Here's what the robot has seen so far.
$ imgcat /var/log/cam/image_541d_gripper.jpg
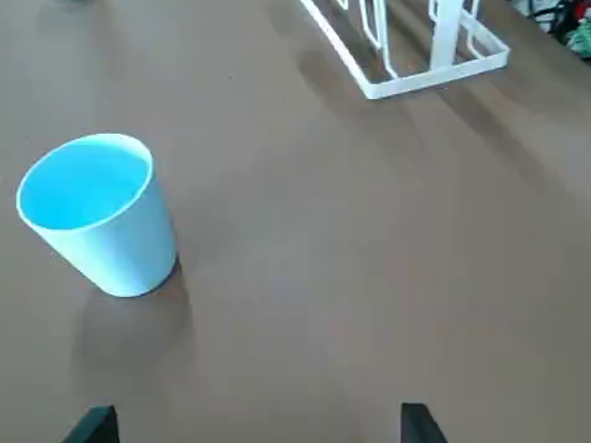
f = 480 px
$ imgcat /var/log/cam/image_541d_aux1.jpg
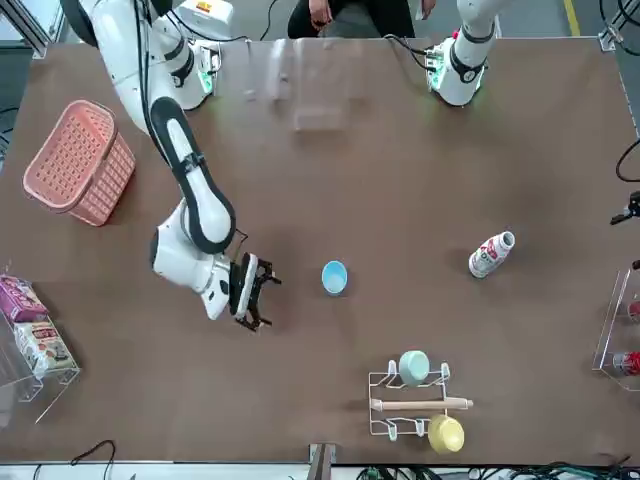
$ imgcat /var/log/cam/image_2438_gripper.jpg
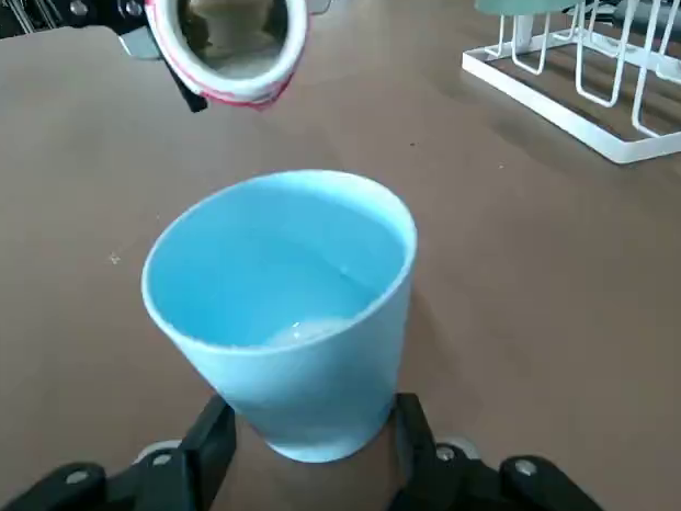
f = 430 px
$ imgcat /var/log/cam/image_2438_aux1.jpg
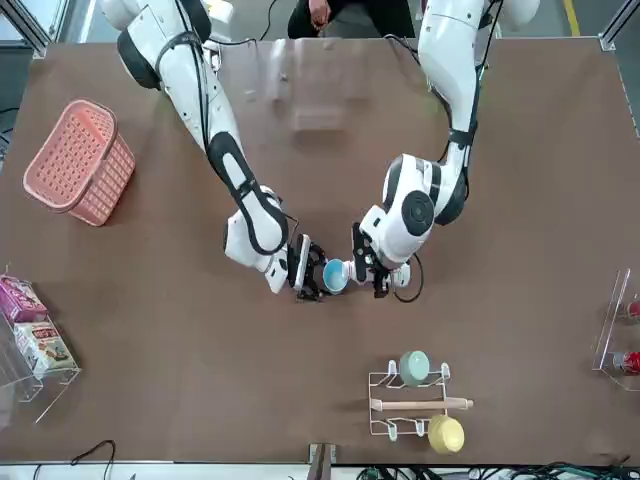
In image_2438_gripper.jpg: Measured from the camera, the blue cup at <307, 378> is 10.3 cm away.
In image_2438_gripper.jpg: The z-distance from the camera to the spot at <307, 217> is 15.1 cm.
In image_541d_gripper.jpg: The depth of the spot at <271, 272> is 31.1 cm.
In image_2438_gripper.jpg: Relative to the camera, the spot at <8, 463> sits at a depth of 16.8 cm.
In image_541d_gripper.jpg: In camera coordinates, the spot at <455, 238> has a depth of 31.5 cm.
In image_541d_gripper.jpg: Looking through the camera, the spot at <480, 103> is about 40.0 cm away.
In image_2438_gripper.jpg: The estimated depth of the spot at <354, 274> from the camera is 16.3 cm.
